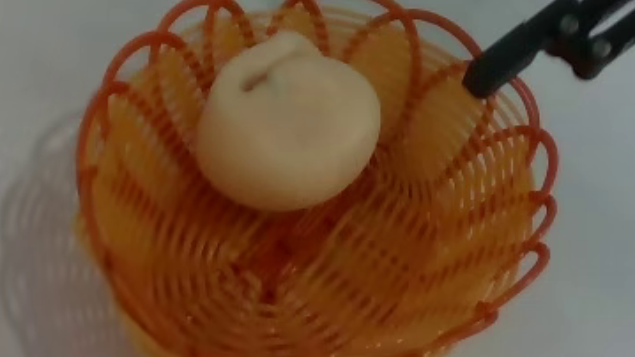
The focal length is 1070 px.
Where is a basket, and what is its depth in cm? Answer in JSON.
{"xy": [313, 320], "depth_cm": 30.4}
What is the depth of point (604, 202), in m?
0.42
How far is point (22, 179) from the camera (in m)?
0.32
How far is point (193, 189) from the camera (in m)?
0.33
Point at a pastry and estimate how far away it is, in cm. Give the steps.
Position in the image: (287, 122)
Endpoints: (212, 83), (359, 175)
Size in pixels = sqrt((359 - 212)^2 + (175 - 83)^2) = 173 px
True size ≈ 5.2 cm
Depth = focal length * true size / size in pixels = 1070 * 5.2 / 173 = 32.2 cm
